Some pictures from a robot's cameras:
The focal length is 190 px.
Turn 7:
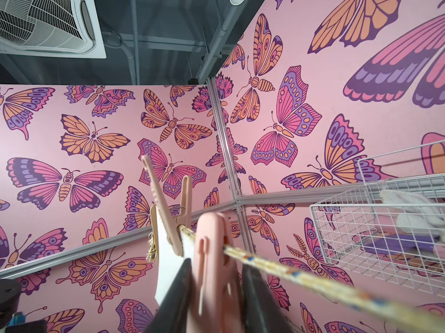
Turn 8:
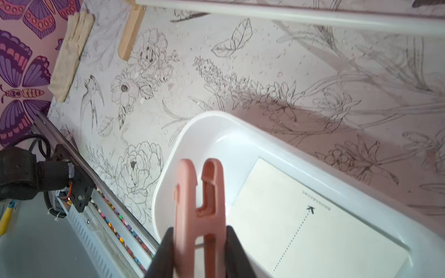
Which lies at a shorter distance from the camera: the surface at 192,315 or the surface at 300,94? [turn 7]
The surface at 192,315

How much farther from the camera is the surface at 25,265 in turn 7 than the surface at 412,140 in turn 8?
31.0cm

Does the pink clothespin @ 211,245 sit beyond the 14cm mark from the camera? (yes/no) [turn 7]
No

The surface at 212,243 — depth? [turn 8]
Approx. 8.2cm

